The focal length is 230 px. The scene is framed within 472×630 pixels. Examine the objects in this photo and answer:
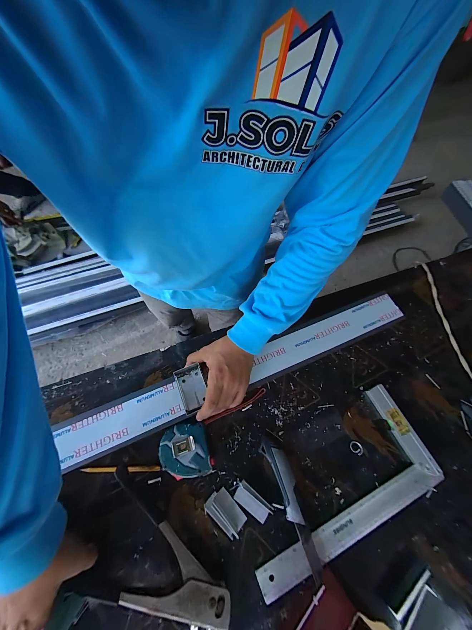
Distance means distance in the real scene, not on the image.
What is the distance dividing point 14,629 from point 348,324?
1.983 feet

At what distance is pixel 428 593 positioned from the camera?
13.09 inches

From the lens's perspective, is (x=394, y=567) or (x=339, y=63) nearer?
(x=339, y=63)

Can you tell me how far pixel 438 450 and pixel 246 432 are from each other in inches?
13.84

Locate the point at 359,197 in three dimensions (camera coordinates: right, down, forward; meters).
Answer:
(0.145, -0.137, 0.267)

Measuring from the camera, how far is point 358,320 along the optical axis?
473 mm

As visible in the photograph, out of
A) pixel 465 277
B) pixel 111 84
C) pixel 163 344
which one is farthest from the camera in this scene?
pixel 163 344

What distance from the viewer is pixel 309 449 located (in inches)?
16.23

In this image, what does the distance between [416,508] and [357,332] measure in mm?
307

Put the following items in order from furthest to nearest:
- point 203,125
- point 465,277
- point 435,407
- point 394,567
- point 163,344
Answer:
1. point 163,344
2. point 465,277
3. point 435,407
4. point 394,567
5. point 203,125

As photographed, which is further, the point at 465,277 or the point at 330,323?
the point at 465,277

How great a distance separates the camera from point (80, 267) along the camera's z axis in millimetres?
1240

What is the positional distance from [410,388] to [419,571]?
0.915 ft

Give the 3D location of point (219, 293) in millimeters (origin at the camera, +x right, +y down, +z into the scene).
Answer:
(-36, -46, 482)

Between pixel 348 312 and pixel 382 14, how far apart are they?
41.9 cm

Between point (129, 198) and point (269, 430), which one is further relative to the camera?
point (269, 430)

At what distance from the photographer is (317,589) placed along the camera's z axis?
0.322 metres

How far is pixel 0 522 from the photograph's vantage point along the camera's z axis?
207 millimetres

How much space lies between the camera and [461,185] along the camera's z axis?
0.660 metres

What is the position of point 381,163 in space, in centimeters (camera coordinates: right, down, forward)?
(15.3, -15.9, 23.9)

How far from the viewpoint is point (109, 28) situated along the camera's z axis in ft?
0.425

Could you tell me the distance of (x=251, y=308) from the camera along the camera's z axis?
39.2 centimetres

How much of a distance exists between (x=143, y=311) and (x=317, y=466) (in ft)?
3.947
